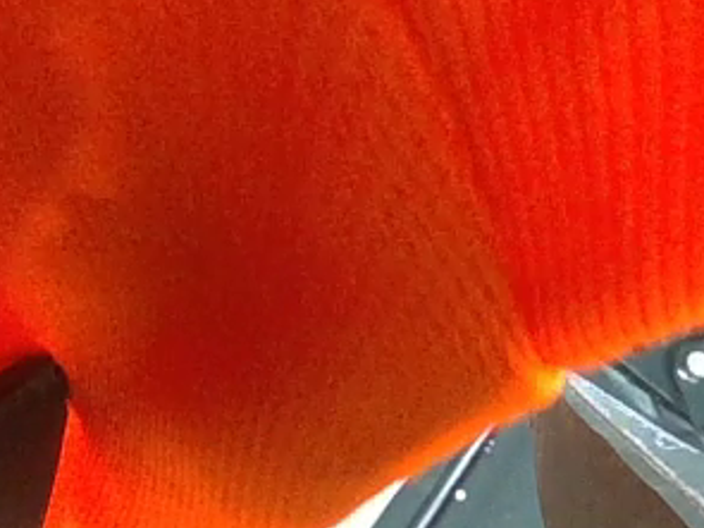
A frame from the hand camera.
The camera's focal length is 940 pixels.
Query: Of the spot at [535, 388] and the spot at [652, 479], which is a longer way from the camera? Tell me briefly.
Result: It would be the spot at [535, 388].
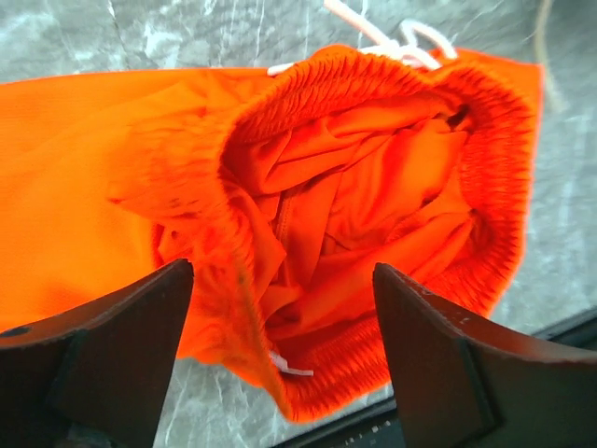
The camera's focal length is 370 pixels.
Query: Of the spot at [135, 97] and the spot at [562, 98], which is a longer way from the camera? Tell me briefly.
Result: It would be the spot at [562, 98].
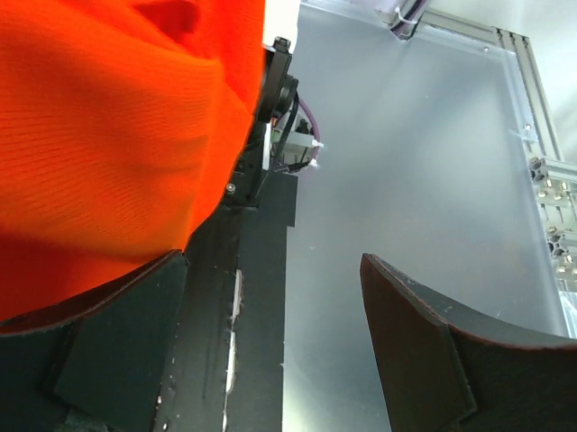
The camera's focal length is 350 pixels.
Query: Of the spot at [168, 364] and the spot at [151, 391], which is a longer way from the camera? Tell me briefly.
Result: It would be the spot at [168, 364].
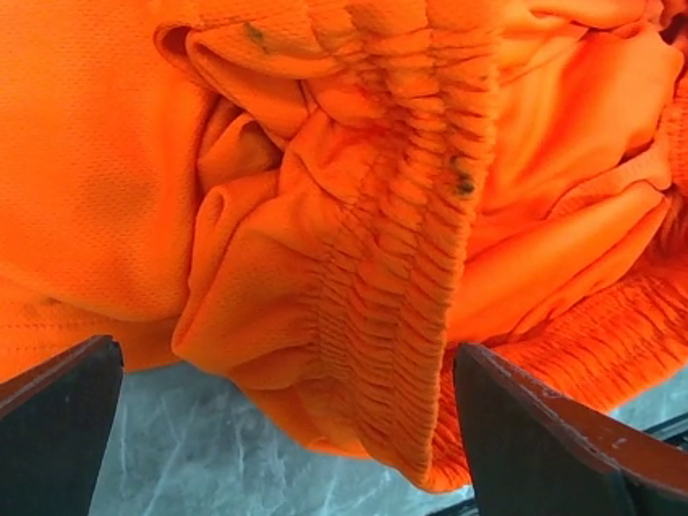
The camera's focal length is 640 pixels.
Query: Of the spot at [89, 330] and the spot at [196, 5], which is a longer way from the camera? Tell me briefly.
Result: It would be the spot at [89, 330].
